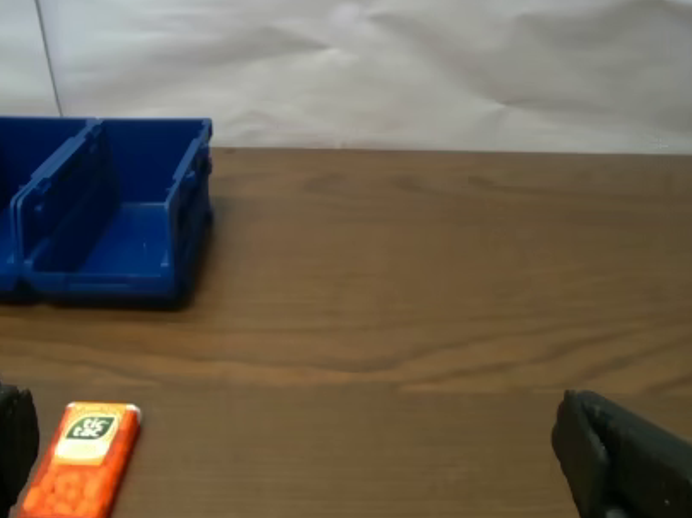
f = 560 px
If you want to line up with the orange box at (77, 477), is it a left or a right move?
1) left 2) right
1)
How far off are the gripper fingertips from the blue three-compartment tray at (52, 207)?
1) 53.8cm 2) 33.2cm
2)
Camera distance of the orange box at (77, 477)?
1) 14.3cm 2) 8.0cm 3) 25.4cm
3)
Is the orange box at (77, 477) higher or lower than the gripper's aim point in the wrist camera, and by what distance?
1) up: 15.0cm 2) down: 15.0cm
2)
